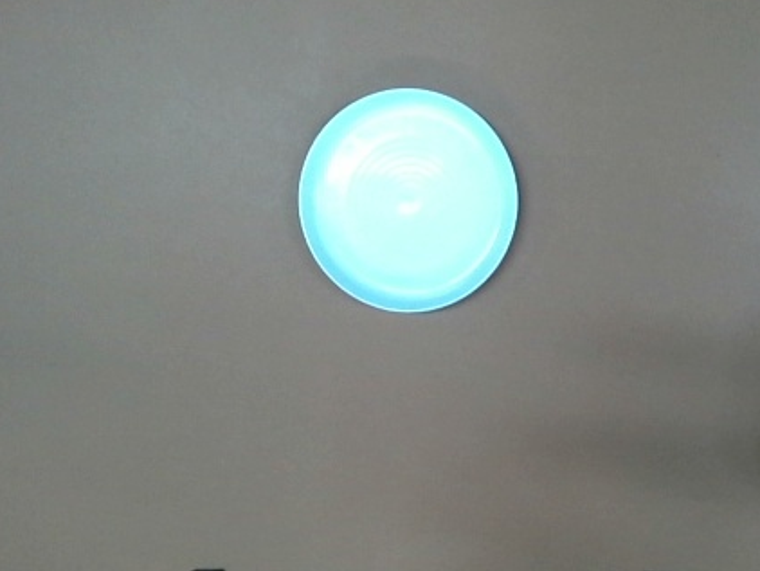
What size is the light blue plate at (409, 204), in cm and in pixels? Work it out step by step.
Real span ≈ 18.5 cm
Edges: (408, 89), (408, 310)
Span in the image = 310 - 89 = 221 px
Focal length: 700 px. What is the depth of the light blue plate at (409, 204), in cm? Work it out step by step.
Depth = focal length * real span / span in the image = 700 * 18.5 / 221 = 58.6 cm
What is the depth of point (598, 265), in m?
0.609
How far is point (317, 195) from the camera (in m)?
0.594
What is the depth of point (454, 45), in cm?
58.2
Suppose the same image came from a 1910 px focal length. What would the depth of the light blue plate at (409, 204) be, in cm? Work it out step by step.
Depth = focal length * real span / span in the image = 1910 * 18.5 / 221 = 159.9 cm
